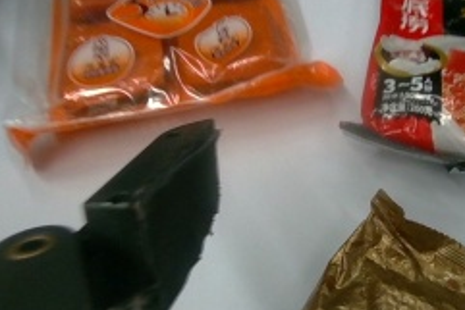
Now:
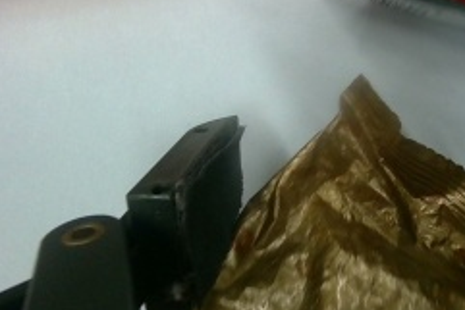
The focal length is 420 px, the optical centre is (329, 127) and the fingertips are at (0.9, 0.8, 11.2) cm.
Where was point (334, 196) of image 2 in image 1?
[375, 256]
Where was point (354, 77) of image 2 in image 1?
[377, 190]
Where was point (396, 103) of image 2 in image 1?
[401, 205]
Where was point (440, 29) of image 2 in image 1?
[422, 164]
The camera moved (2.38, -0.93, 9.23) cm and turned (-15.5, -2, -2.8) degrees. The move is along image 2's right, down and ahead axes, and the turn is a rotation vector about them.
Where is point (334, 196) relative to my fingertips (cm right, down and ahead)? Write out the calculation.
Same point in image 1: (375, 256)
Lens distortion: small
Without the rotation = (375, 256) rotated by (15.5, 2, 2.8) degrees = (384, 141)
Shift in y = 141 - 196 = -55 px
Pixels from centre = 141 - 127 = 14 px
Depth = (focal length × move down - pixels from centre × move ahead) / shift = (420 × (-0.93) - 14 × 9.23) / (-55) = (-390.6 - 129.22) / (-55) = -519.82 / (-55) = 9.5 cm
Right of the camera = (x - centre x) × depth / focal length = (334 - 329) × 9.5 / 420 = 0.1 cm
Down from the camera = (y - centre y) × depth / focal length = (196 - 127) × 9.5 / 420 = 1.6 cm
From the fingertips = (right, down, depth) - fingertips = (0.1, 1.6, 9.5) - (0.9, 0.8, 11.2) = (-0.8, 0.8, -1.7) cm
Is that point where the fingertips would close? yes
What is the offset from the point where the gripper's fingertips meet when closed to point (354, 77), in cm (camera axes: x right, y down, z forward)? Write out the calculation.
Same point in image 1: (377, 190)
Lens distortion: small
Without the rotation = (377, 190) rotated by (15.5, 2, 2.8) degrees = (391, 78)
Shift in x = 391 - 354 = 37 px
Pixels from centre = 391 - 329 = 62 px
Depth = (focal length × move right - pixels from centre × move ahead) / shift = (420 × 2.38 - 62 × 9.23) / 37 = (999.6 - 572.26) / 37 = 427.34 / 37 = 11.5 cm
Right of the camera = (x - centre x) × depth / focal length = (354 - 329) × 11.5 / 420 = 0.7 cm
Down from the camera = (y - centre y) × depth / focal length = (77 - 127) × 11.5 / 420 = -1.4 cm
From the fingertips = (right, down, depth) - fingertips = (0.7, -1.4, 11.5) - (0.9, 0.8, 11.2) = (-0.2, -2.2, 0.3) cm
Is that point where the fingertips would close? no
